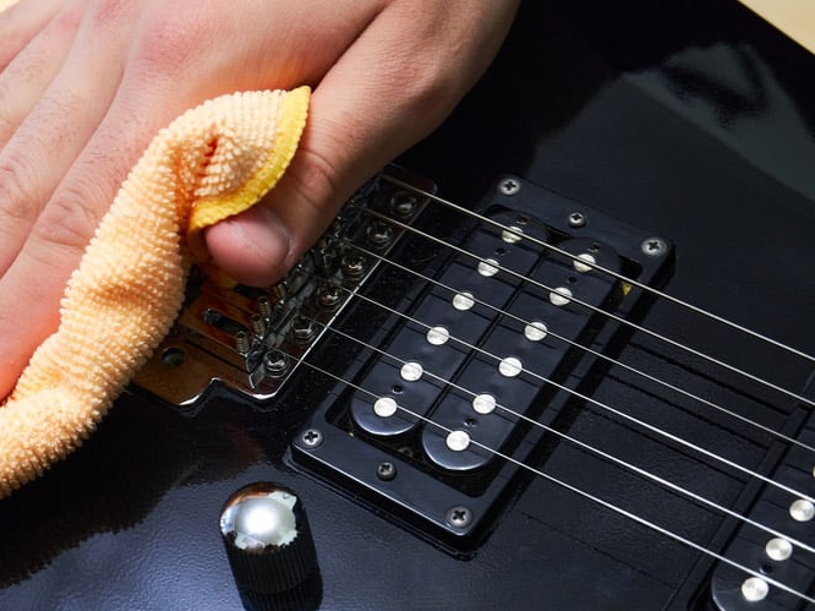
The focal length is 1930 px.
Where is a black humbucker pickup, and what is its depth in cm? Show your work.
Location: (479, 354)
Edge pixels: (361, 497), (592, 214)
Apparent size = sqrt((592 - 361)^2 + (497 - 214)^2) = 365 px
True size: about 8.7 cm
Distance from the camera = focal length * true size / apparent size = 1930 * 8.7 / 365 = 46.0 cm
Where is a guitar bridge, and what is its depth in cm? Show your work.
Location: (282, 310)
Edge pixels: (159, 396), (431, 185)
Apparent size = sqrt((431 - 159)^2 + (396 - 185)^2) = 344 px
True size: about 8.5 cm
Distance from the camera = focal length * true size / apparent size = 1930 * 8.5 / 344 = 47.7 cm
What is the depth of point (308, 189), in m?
0.460
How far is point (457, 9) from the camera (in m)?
0.490
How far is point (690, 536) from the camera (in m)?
0.429
